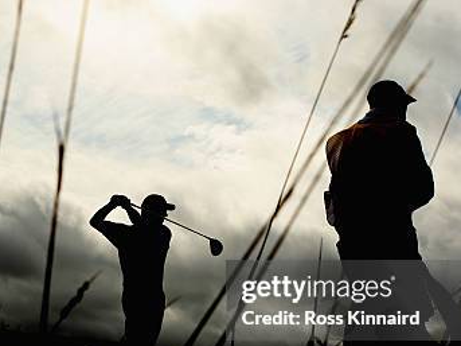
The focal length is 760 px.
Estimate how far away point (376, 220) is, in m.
4.113
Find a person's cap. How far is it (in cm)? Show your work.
Position in the image: (387, 94)
Edge pixels: (367, 94), (415, 100)
Size in the image = sqrt((415 - 367)^2 + (100 - 94)^2) = 48 px
True size: about 27.6 cm
Depth = focal length * true size / size in the image = 760 * 27.6 / 48 = 437.0 cm
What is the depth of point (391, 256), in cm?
402.9
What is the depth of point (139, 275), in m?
6.223
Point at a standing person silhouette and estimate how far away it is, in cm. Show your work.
Position in the image: (386, 208)
Edge pixels: (370, 89), (415, 339)
Size in the image = sqrt((415 - 370)^2 + (339 - 89)^2) = 254 px
True size: about 138.1 cm
Depth = focal length * true size / size in the image = 760 * 138.1 / 254 = 413.2 cm
